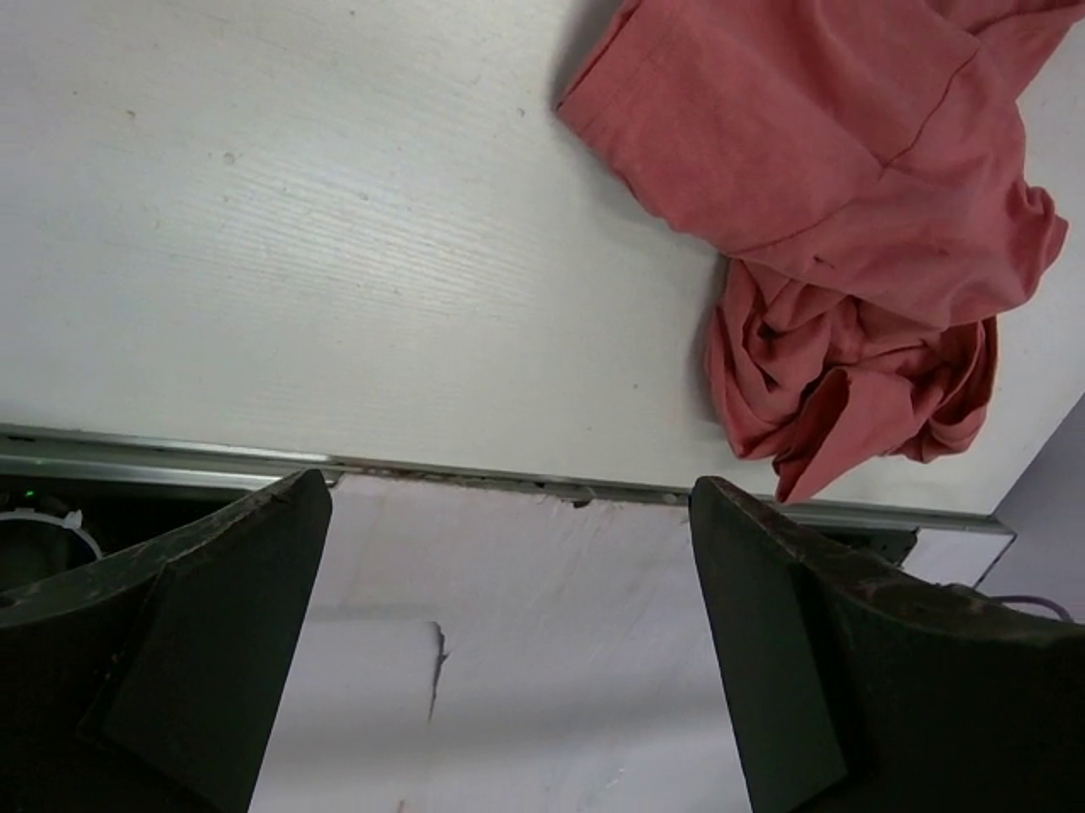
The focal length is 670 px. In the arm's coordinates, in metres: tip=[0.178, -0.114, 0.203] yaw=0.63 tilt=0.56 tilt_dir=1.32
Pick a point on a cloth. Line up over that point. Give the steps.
Cloth: at (834, 139)
Spot straight below the gripper: (338, 253)
Gap right in the picture ≈ 0.223 m
Gap up in the picture ≈ 0.041 m
Picture right, in the arm's axes = (cos(yaw), sin(yaw)) = (cos(0.63), sin(0.63)) = (0.808, 0.589)
Picture up, in the arm's axes = (-sin(yaw), cos(yaw)) = (-0.589, 0.808)
Move = gap right × picture right + gap up × picture up = 0.223 × (0.808, 0.589) + 0.041 × (-0.589, 0.808) = (0.156, 0.164) m
Goal = tip + move = (0.178, -0.114) + (0.156, 0.164) = (0.334, 0.050) m
Distance to move = √(0.156² + 0.164²) = 0.226 m
Lined up before moving (within 0.02 m)? 0.226 ≥ 0.02, so no
